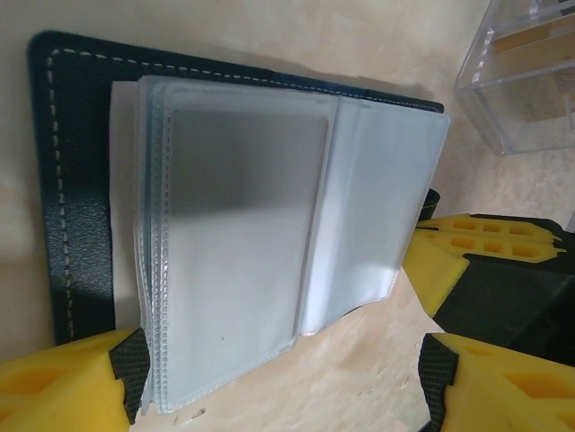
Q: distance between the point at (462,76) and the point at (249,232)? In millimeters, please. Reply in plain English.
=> It comes to 145 mm.
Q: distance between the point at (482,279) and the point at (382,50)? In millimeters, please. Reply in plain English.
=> It comes to 99 mm.
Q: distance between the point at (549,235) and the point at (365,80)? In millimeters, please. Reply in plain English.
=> It comes to 109 mm.
